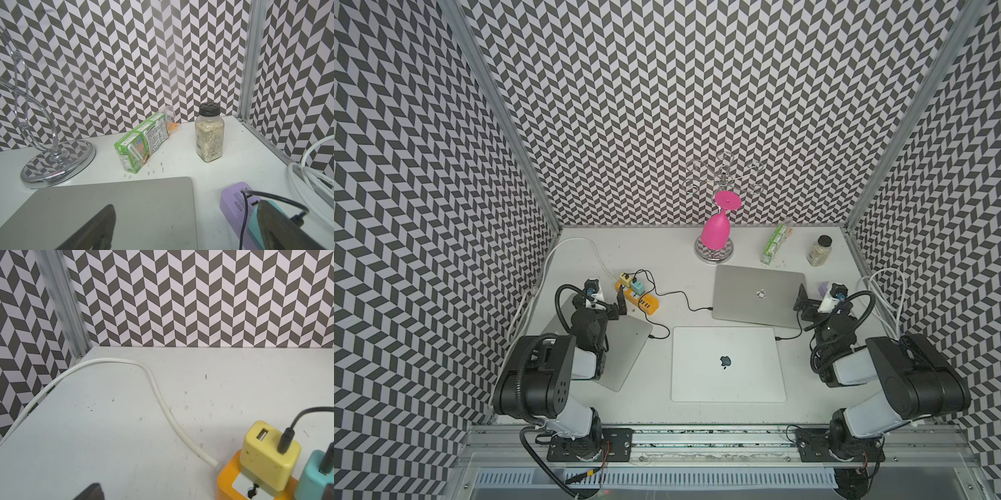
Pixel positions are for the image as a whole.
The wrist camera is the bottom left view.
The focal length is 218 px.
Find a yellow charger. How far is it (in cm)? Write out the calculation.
Position in the image: (270, 458)
Endpoints: (253, 480), (282, 434)
Size in pixels = √((282 − 253)² + (480 − 434)²) = 54 px
Physical size ≈ 4.6 cm
Depth = focal length × physical size / size in pixels = 218 × 4.6 / 54 = 18.6 cm
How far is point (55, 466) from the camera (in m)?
0.24
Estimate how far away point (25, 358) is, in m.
0.37
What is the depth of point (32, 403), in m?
0.35
